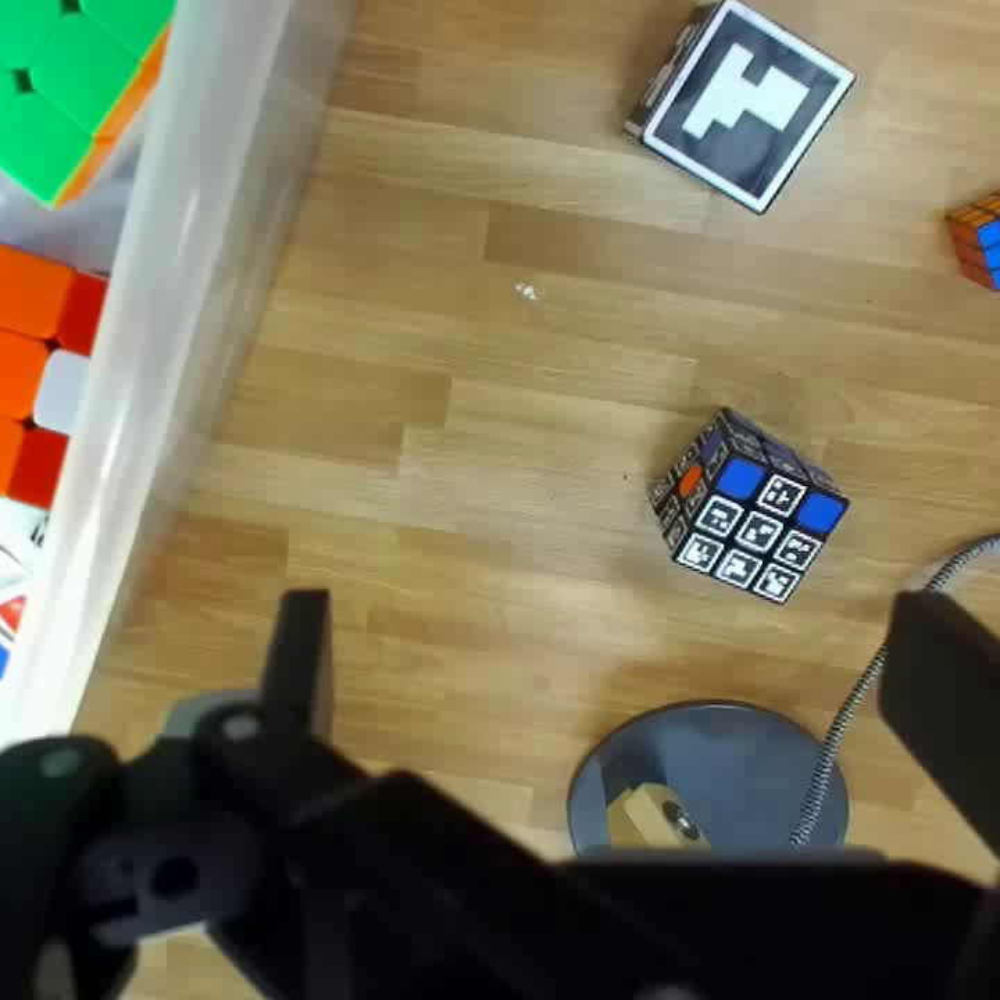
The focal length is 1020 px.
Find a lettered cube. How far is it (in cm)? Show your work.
Position in the image: (746, 504)
Edges: (673, 465), (816, 559)
Size in pixels = sqrt((816 - 673)^2 + (559 - 465)^2) = 171 px
Real size ≈ 7.6 cm
Depth = focal length * real size / size in pixels = 1020 * 7.6 / 171 = 45.3 cm
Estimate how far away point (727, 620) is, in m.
0.52
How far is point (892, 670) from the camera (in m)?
0.16
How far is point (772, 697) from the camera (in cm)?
54.1
